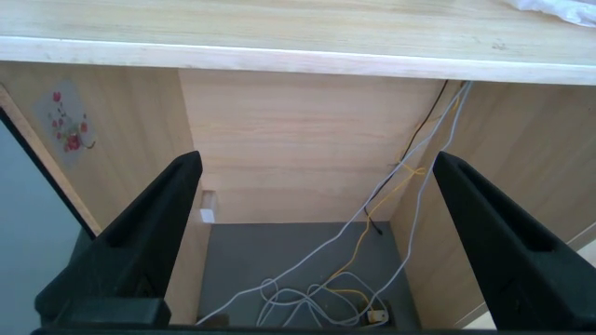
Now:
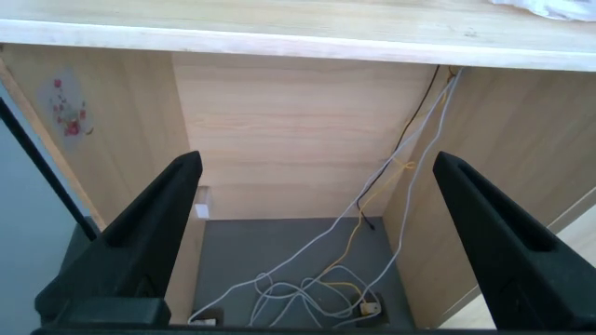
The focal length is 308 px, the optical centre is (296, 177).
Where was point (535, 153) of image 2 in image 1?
[556, 163]
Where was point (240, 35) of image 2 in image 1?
[250, 51]
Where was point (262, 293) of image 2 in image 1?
[267, 300]
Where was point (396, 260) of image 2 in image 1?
[405, 266]
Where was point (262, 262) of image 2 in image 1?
[267, 268]
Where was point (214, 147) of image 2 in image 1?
[220, 152]
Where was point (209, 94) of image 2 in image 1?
[214, 99]
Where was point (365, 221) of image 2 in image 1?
[373, 227]
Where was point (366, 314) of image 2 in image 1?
[373, 323]
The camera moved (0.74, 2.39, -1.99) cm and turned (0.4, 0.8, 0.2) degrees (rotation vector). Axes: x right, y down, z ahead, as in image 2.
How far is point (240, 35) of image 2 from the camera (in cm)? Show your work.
Match in image 1: (250, 51)
Lens distortion: small
With the camera's turn undone = (250, 51) rotated by (-0.4, -0.8, -0.2) degrees = (245, 53)
Disparity in y = 53 − 35 = 18 px
Pixels from centre = 53 − 177 = -124 px
Depth = (focal length × move down − pixels from centre × move ahead) / disparity = (308 × 2.39 − (-124) × (-1.99)) / 18 = (736.12 − 246.76) / 18 = 489.36 / 18 = 27.2 cm
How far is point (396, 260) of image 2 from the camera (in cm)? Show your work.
Match in image 1: (405, 266)
Lens distortion: small
With the camera's turn undone = (405, 266) rotated by (-0.4, -0.8, -0.2) degrees = (401, 268)
Disparity in y = 268 − 260 = 8 px, too small to triangulate
Depth by eye ≈ 112.8 cm
